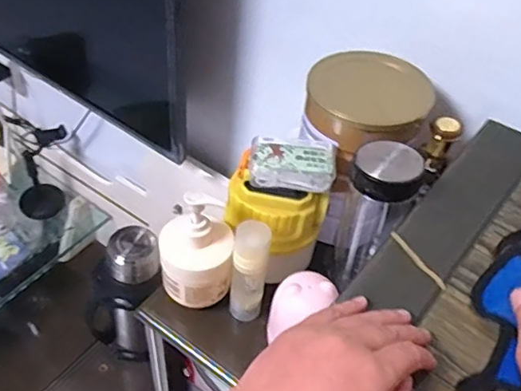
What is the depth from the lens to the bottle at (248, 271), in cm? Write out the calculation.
Opposite edges: (254, 220), (244, 322)
Physical span across the view ≈ 10.6 cm
Span in pixels = √((254 − 244)² + (322 − 220)²) = 102 px
Focal length ≈ 550 px
Depth = focal length × physical span / span in pixels = 550 × 10.6 / 102 = 57.2 cm
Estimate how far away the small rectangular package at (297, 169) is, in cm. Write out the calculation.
Opposite edges: (249, 161), (336, 169)
Physical span across the view ≈ 8.9 cm
Span in pixels = √((336 − 249)² + (169 − 161)²) = 87 px
Depth = focal length × physical span / span in pixels = 550 × 8.9 / 87 = 56.3 cm
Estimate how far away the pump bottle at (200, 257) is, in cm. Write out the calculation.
Opposite edges: (196, 191), (187, 308)
Physical span across the view ≈ 11.9 cm
Span in pixels = √((196 − 187)² + (308 − 191)²) = 117 px
Depth = focal length × physical span / span in pixels = 550 × 11.9 / 117 = 55.9 cm
